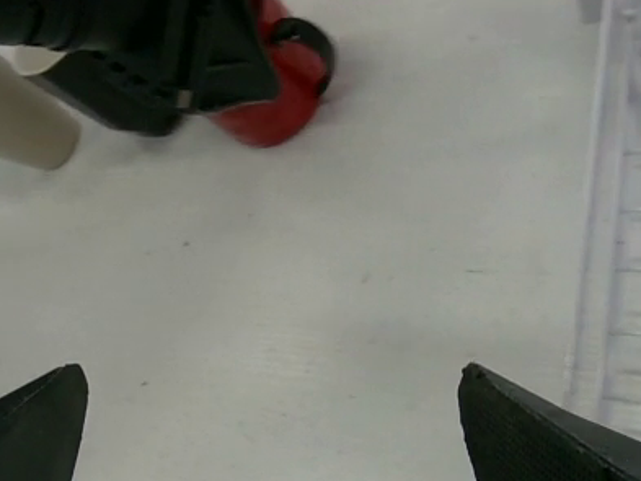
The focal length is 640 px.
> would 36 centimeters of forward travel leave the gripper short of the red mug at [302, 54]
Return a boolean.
false
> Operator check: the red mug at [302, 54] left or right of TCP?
right
